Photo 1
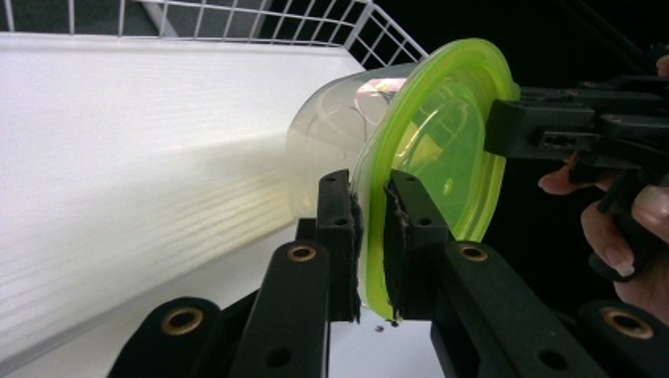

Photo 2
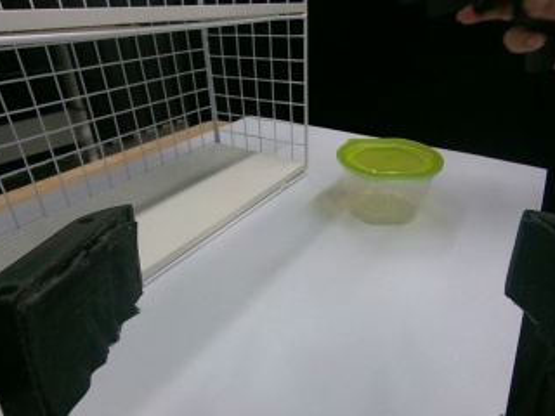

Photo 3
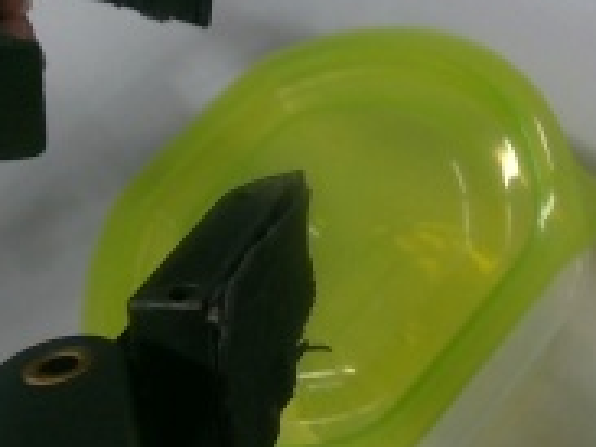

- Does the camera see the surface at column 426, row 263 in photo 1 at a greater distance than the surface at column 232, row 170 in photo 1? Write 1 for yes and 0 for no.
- 0
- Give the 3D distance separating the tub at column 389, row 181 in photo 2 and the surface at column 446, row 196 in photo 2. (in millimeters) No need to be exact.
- approximately 127 mm
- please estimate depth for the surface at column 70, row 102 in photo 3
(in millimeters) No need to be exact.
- approximately 341 mm
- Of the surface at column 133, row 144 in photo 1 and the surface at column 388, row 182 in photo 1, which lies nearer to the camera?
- the surface at column 388, row 182 in photo 1
